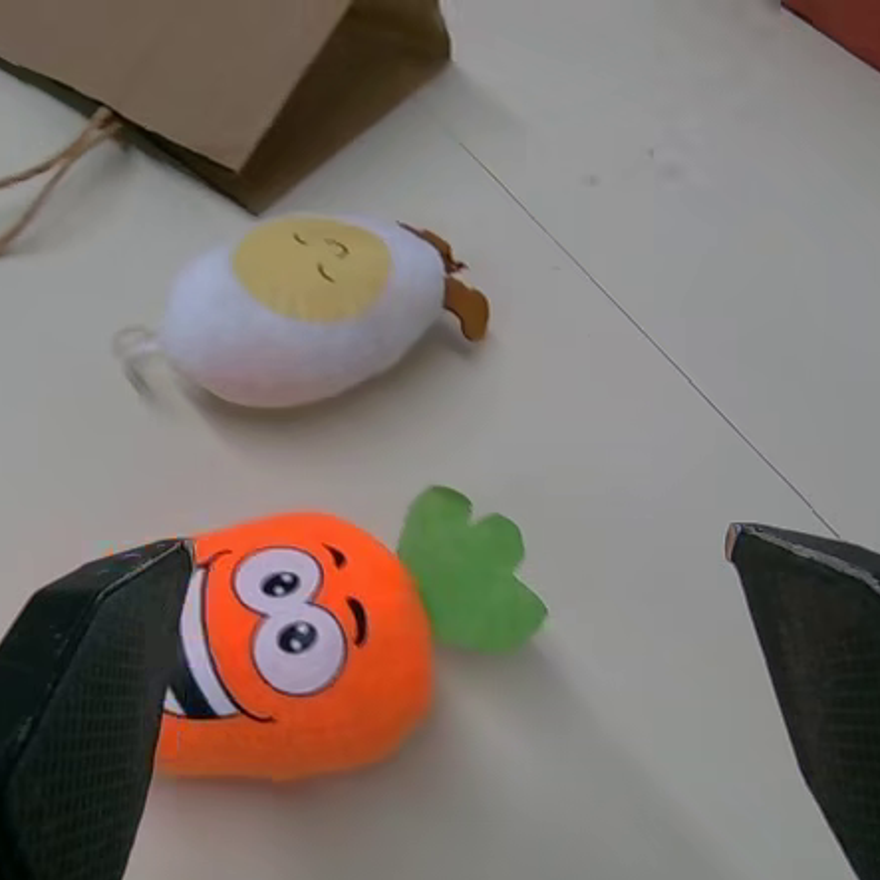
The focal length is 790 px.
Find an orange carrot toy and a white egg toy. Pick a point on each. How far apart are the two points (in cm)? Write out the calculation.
Orange carrot toy: pixel (308, 630), depth ≈ 17.4 cm
White egg toy: pixel (287, 316), depth ≈ 23.0 cm
Offset in the image plane ≈ 8.3 cm
Depth offset = 23.0 − 17.4 = 5.6 cm
Straight-line distance = √(offset in the image plane² + depth offset²) = √(8.3² + 5.6²) = 10.0 cm
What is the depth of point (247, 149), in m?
0.287
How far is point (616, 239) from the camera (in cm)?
34.9
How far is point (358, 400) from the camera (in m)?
0.274
